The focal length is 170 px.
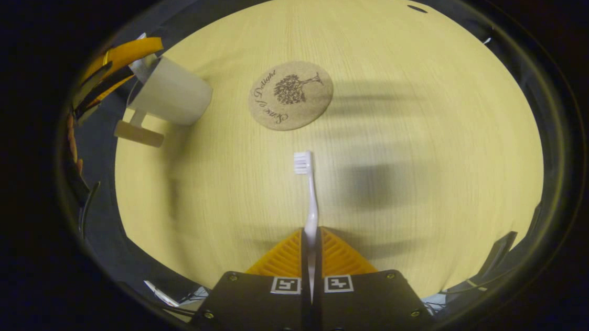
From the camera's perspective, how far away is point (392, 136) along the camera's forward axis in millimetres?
146

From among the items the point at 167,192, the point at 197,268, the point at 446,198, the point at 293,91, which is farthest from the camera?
the point at 167,192

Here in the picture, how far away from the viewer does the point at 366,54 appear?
161 mm

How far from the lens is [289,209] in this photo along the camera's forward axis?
0.167 m

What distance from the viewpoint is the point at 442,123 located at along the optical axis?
0.424 feet

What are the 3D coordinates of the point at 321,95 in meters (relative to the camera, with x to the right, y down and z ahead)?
(0.028, -0.086, 0.172)

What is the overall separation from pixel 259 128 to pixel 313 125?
0.203 feet

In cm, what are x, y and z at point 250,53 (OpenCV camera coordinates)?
(-7.6, -21.2, 22.4)

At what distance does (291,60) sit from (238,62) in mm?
99

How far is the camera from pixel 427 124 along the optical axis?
0.135 meters

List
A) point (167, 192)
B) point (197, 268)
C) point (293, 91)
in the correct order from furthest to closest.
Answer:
point (167, 192) → point (197, 268) → point (293, 91)

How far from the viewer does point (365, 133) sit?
155mm

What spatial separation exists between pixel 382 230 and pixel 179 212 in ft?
0.920

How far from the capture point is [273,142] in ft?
0.596

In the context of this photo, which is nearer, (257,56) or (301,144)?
(301,144)

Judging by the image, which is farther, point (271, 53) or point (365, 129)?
point (271, 53)

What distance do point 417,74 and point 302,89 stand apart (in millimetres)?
143

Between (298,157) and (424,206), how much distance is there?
13.9 cm

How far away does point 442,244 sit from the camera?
0.114 meters

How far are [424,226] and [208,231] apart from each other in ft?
0.850

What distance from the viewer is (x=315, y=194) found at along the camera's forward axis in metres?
0.162

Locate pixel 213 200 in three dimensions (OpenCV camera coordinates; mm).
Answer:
(-104, 48, 198)

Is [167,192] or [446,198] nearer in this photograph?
[446,198]
